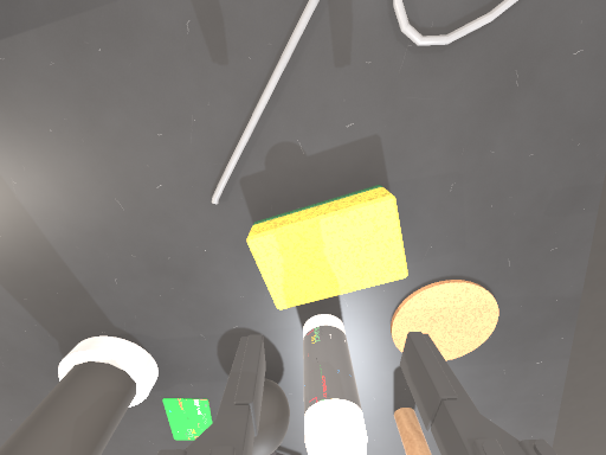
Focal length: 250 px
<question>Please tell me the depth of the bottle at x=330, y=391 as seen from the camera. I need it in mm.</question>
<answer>That's 174 mm.</answer>
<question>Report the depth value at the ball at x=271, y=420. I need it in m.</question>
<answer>Close to 0.230 m.</answer>
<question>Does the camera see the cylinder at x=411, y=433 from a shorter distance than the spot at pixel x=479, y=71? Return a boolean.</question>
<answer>False</answer>
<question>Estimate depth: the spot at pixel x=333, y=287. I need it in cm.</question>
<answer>Its depth is about 19.3 cm.</answer>
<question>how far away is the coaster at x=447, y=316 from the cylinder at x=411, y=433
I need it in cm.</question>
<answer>Best guess: 15.3 cm.</answer>
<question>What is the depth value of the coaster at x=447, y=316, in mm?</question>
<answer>About 242 mm.</answer>
